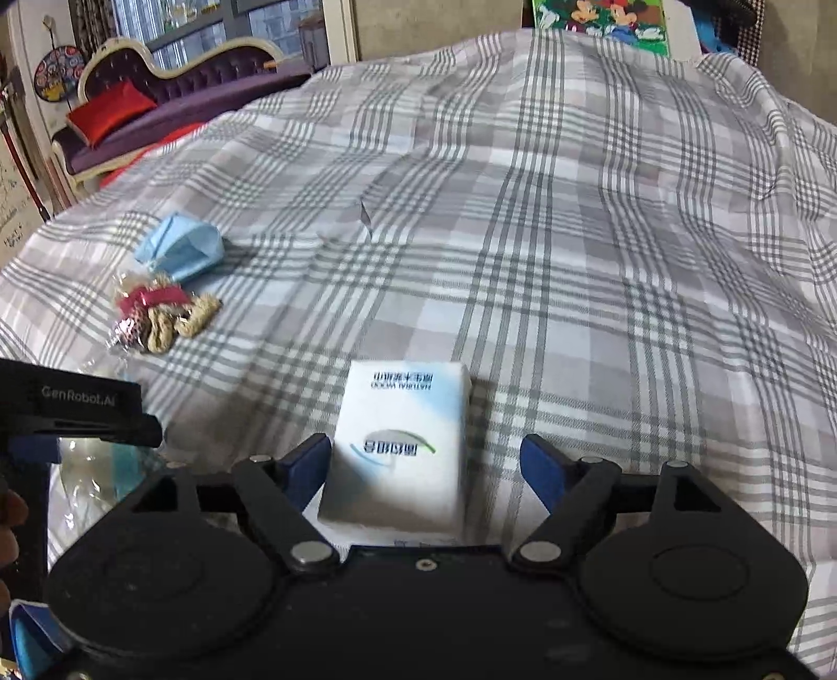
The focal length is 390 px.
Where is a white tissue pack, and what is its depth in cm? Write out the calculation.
Location: (396, 473)
Endpoints: (333, 450), (465, 456)
Size in pixels = sqrt((465 - 333)^2 + (456 - 450)^2) = 132 px
True size: about 4.5 cm
Depth = focal length * true size / size in pixels = 390 * 4.5 / 132 = 13.3 cm
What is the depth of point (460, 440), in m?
0.128
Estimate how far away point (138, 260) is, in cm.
24.2
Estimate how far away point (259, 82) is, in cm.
101.9
